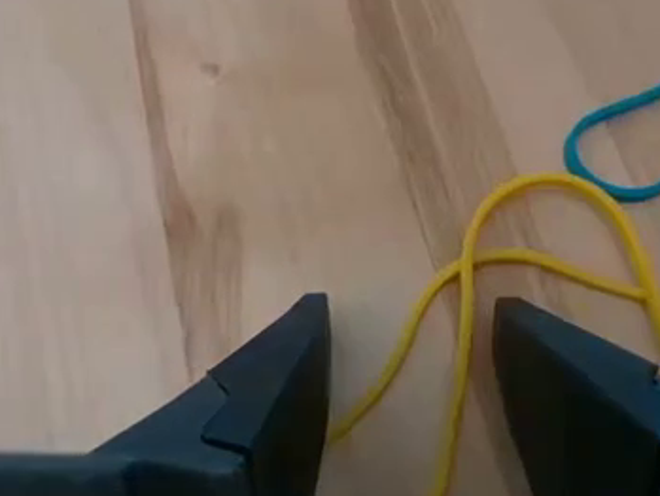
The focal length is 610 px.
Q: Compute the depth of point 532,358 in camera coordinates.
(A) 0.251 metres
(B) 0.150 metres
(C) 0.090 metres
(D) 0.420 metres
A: C
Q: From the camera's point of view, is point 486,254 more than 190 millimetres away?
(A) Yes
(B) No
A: B
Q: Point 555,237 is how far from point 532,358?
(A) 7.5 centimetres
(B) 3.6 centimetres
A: B
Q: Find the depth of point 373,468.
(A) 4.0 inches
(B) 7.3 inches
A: A
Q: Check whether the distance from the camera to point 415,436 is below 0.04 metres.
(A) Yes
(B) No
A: B
